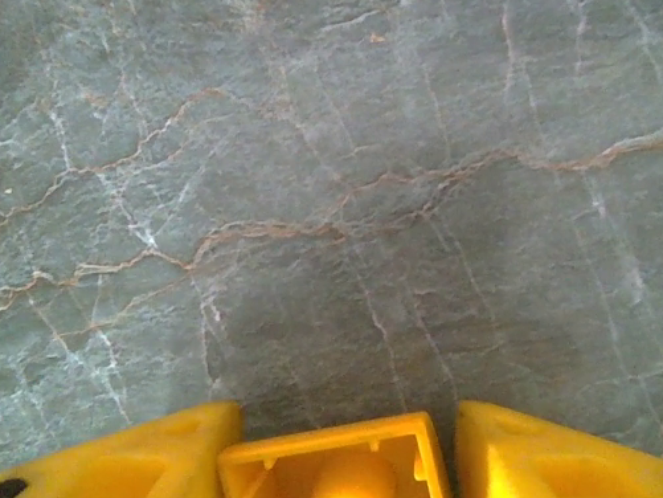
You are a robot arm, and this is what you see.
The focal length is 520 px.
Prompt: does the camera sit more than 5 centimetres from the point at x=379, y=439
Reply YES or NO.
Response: YES.

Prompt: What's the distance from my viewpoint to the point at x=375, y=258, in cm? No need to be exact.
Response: Around 9 centimetres.

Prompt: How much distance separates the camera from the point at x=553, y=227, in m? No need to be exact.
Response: That's 0.09 metres.

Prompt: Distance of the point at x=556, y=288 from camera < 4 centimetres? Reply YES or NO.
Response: NO.

